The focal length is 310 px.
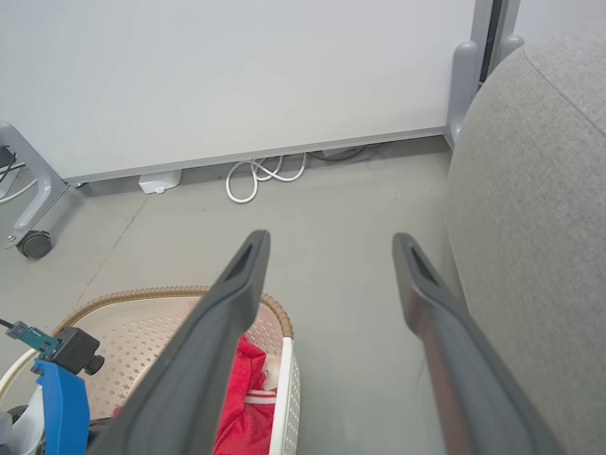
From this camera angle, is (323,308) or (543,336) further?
(323,308)

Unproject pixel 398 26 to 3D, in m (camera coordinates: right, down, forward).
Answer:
(0.159, -0.336, 0.493)

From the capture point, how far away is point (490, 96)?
0.270m

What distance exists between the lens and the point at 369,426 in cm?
37.2

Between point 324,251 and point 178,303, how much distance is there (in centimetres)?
26.7

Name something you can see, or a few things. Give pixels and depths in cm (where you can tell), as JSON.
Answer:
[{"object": "white cable", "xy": [257, 175]}, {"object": "white panel", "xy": [216, 76], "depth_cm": 58.4}]

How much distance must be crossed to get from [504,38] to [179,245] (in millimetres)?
724

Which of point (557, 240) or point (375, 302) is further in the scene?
point (375, 302)

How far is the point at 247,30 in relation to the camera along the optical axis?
0.521 meters

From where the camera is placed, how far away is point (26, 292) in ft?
2.203

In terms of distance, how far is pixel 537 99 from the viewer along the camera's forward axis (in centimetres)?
20.7

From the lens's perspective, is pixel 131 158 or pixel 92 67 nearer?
pixel 92 67

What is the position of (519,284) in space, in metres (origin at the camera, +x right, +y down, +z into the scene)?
(0.149, 0.040, 0.198)

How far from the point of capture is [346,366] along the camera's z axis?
0.427 metres

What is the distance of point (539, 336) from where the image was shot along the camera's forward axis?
0.174 meters

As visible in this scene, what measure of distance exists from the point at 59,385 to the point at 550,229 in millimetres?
359

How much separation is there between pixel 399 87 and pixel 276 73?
23.3cm

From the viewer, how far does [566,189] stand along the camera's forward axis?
0.163 meters
